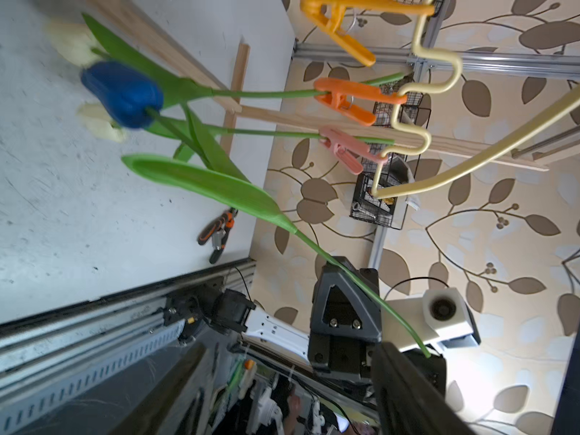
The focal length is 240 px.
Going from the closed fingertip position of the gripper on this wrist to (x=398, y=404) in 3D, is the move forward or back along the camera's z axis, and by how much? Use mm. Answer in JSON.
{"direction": "back", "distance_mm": 21}

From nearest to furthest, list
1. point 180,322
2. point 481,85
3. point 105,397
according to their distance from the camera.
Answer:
point 105,397 < point 180,322 < point 481,85

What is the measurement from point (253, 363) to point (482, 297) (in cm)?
86.1

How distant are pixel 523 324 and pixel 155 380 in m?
0.932

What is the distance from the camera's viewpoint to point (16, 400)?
305 millimetres

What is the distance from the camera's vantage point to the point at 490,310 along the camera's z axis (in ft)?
2.201

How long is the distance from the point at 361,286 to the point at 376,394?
4.53 inches

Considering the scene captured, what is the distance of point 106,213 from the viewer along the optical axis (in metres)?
0.361

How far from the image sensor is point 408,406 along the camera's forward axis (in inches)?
2.63

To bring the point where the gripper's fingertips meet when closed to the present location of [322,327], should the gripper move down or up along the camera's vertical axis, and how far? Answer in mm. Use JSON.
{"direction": "down", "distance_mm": 46}

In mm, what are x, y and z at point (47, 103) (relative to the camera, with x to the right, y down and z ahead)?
(-270, -119, 274)

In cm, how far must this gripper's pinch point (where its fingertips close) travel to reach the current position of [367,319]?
13.7

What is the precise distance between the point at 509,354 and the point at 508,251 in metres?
0.260

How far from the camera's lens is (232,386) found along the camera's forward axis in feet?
2.999

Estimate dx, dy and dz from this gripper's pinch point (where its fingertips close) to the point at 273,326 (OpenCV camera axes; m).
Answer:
(-0.040, 0.186, 0.467)

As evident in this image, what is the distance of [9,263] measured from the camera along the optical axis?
0.903 ft

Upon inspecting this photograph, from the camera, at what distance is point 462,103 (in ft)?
2.376

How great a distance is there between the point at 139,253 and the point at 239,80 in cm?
40.2

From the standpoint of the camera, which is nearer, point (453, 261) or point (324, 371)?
point (324, 371)

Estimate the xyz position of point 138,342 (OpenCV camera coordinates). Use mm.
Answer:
(-286, 222, 464)

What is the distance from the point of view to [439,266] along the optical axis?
73.0 cm

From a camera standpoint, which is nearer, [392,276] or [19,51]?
[19,51]

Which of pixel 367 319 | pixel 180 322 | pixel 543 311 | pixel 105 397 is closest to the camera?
pixel 367 319

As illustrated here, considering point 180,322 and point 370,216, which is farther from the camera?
point 370,216

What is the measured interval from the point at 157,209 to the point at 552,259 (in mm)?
965

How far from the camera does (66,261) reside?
326 millimetres

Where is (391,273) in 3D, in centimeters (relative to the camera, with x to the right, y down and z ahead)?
(32.7, 16.8, 77.3)
